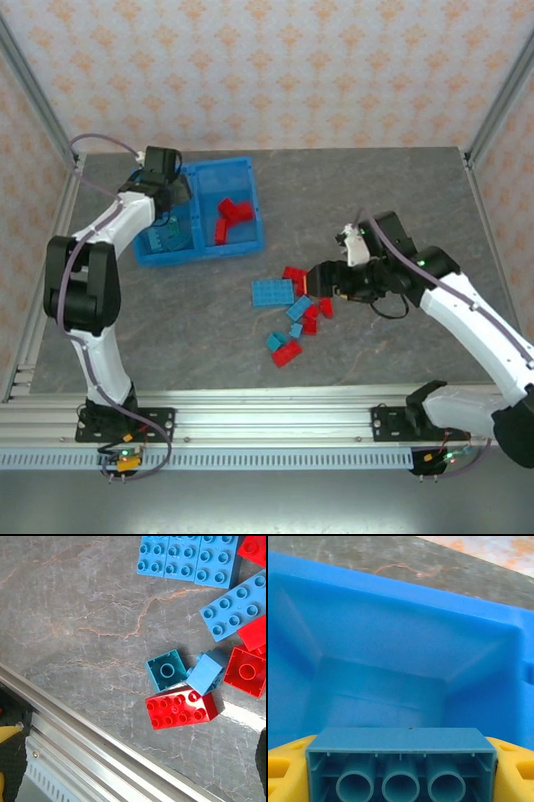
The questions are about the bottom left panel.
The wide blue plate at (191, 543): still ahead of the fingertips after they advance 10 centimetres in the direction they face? yes
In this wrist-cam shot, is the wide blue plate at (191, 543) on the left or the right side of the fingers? Right, I think.
